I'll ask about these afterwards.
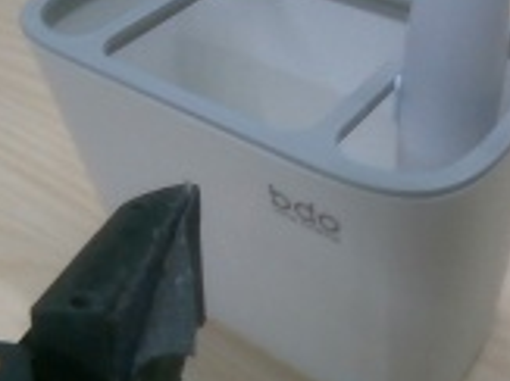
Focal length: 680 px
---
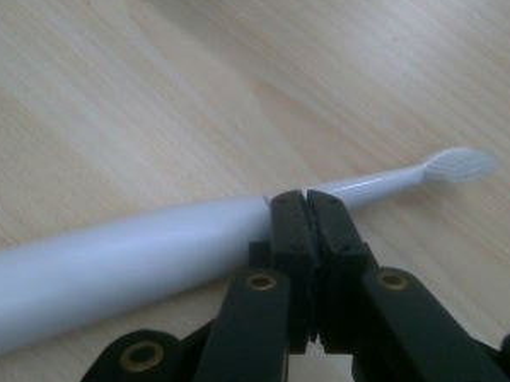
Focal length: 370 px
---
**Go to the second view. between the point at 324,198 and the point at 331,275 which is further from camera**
The point at 324,198 lies farther out.

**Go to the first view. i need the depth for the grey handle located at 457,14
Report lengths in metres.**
Looks like 0.136 metres.

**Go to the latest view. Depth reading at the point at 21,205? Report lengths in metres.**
It's 0.120 metres away.

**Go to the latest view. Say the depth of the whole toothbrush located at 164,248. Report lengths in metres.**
Depth: 0.094 metres.

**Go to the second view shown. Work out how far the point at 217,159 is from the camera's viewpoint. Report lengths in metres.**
Looks like 0.135 metres.

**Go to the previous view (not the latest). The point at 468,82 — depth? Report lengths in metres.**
0.145 metres from the camera.

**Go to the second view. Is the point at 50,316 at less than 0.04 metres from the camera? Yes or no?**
No.

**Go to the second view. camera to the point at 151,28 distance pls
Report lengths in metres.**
It's roughly 0.150 metres from the lens.

